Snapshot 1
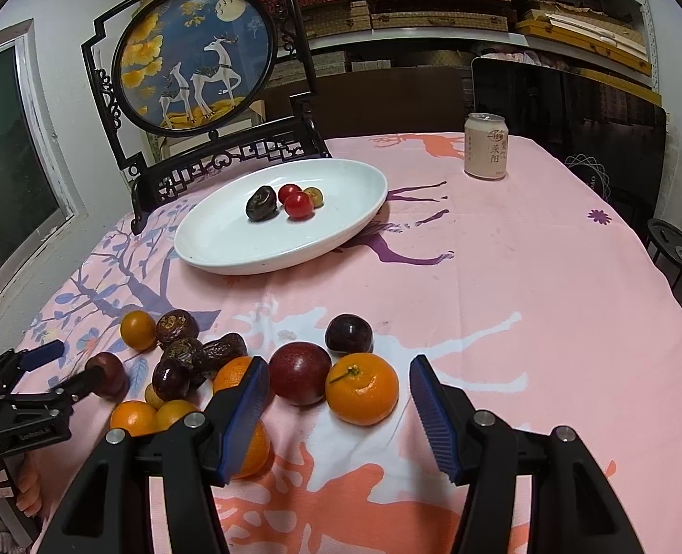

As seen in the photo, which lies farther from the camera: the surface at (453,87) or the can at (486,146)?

I'd go with the surface at (453,87).

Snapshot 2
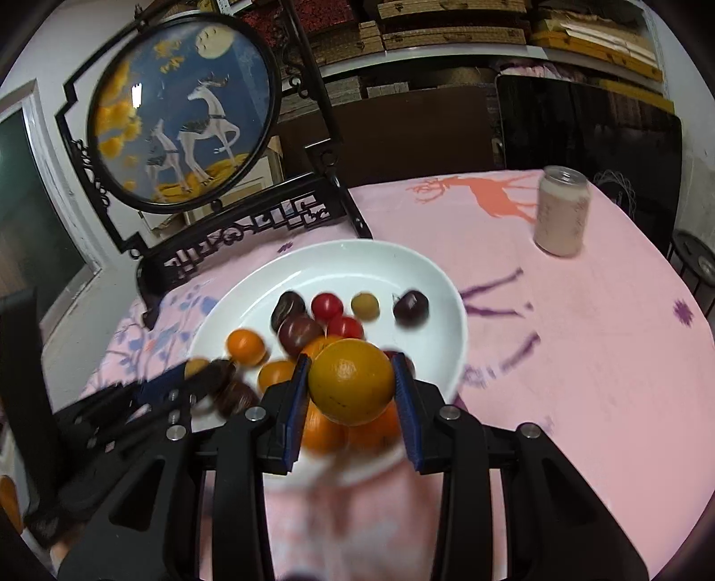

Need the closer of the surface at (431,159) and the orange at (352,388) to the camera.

That would be the orange at (352,388).

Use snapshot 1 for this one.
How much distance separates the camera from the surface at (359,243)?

The camera is 28.7 centimeters from the surface at (359,243).

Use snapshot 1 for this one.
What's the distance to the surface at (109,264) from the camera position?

Around 38.5 centimeters.

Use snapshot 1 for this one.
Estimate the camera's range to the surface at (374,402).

Close to 13.9 centimeters.

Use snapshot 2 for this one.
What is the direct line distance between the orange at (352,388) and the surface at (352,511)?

About 11.1 centimeters, straight-line.

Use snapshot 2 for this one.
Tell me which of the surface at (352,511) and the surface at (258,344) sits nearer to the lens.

I'd say the surface at (352,511).

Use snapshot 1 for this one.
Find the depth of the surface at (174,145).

Somewhere near 123.0 centimeters.

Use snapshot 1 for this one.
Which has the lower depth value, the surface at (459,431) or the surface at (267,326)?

I'd say the surface at (459,431).

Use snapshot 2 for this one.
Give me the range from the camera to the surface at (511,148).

About 74.9 centimeters.

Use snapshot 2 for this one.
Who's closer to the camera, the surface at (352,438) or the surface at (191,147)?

The surface at (352,438) is nearer.

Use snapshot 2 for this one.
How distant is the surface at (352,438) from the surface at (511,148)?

100.2 centimeters

